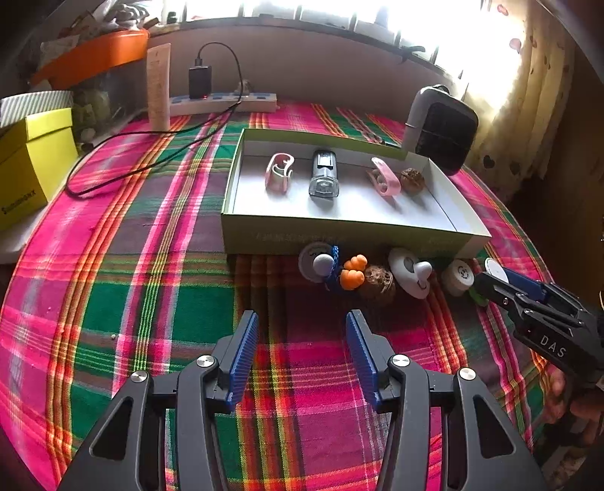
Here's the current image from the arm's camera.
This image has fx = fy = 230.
The walnut at pixel x=412, y=181 lies at roughly 23.2 centimetres from the camera.
In the real scene, the grey torch at pixel x=323, y=178 and the walnut at pixel x=412, y=181 are separated by 11.4 centimetres, point to point.
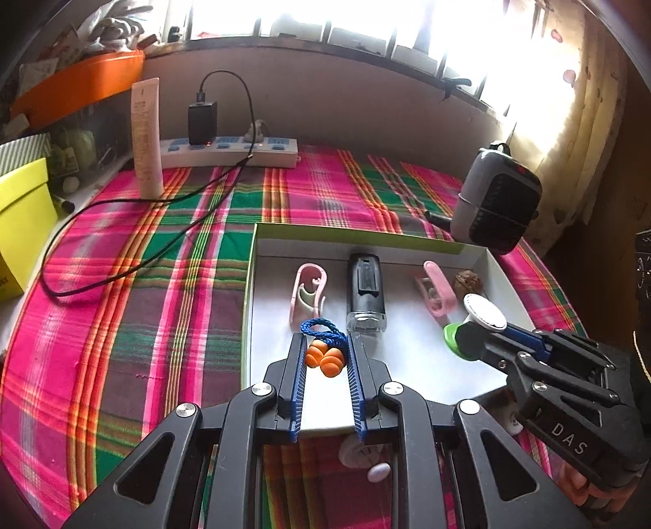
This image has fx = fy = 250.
The power strip at pixel x=228, y=153 lies at roughly 30.8 centimetres from the camera.
In the real scene, the power strip at pixel x=228, y=153 and the walnut at pixel x=468, y=281 are separated by 34.0 centimetres, point to point.
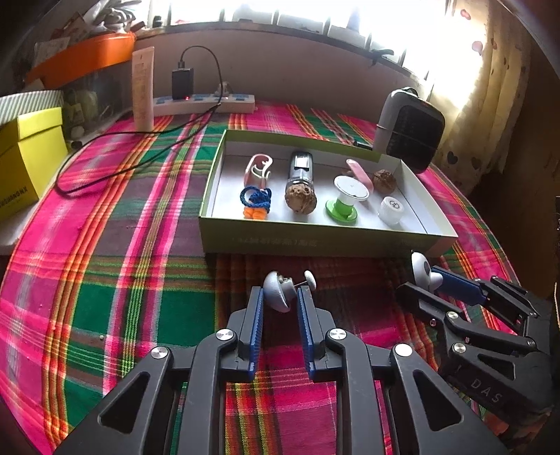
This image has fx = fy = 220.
Pixel x=316, y=212 lies at roughly 19.8 centimetres from the camera.
In the real scene, the tray at pixel x=315, y=242 and pixel x=197, y=335 are separated by 9.9 centimetres, point to point.
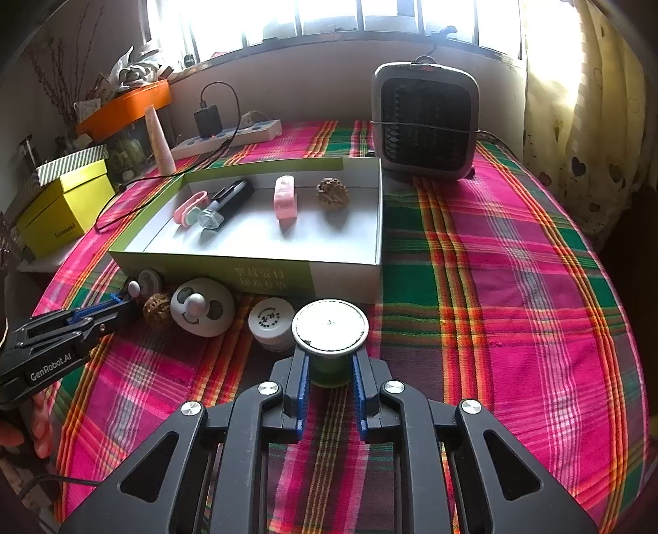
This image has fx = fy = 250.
The open cardboard box at pixel x=267, y=279 lies at roughly 15.3 centimetres from the camera.
In the real scene, the green white-lidded jar at pixel x=330, y=329 and the open cardboard box at pixel x=267, y=279 are separated by 6.2 centimetres, point to point.
